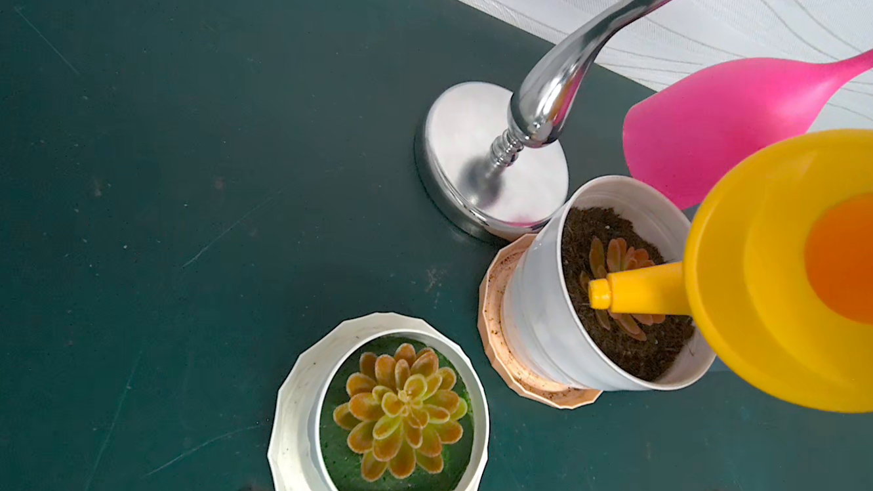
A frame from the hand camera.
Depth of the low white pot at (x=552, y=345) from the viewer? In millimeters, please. 269 mm
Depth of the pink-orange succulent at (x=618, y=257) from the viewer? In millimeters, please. 283 mm
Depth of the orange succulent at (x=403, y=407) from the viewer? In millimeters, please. 212 mm
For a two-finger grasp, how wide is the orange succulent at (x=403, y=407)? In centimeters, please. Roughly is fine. 6 cm
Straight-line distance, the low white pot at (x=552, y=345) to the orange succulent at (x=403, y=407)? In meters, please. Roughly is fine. 0.10 m
